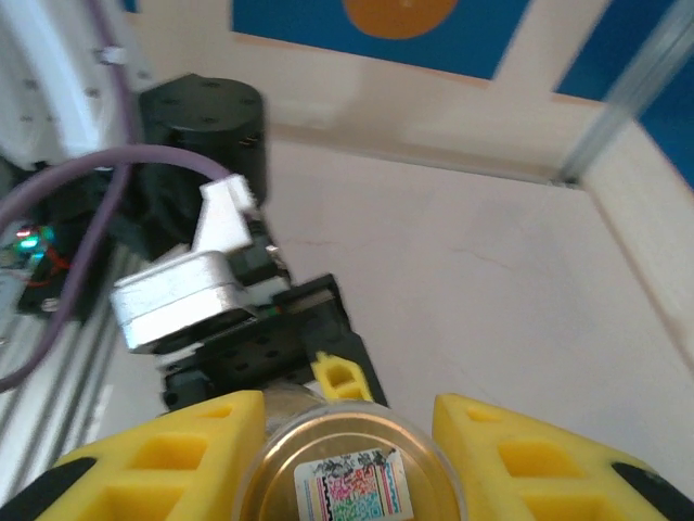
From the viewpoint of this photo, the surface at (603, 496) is 5.6 cm away.
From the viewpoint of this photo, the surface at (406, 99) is 70.5 cm away.
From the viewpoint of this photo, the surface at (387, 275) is 55.4 cm away.
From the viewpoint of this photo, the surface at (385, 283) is 54.5 cm away.
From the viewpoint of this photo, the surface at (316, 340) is 20.0 cm away.
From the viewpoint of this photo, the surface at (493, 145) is 78.6 cm away.
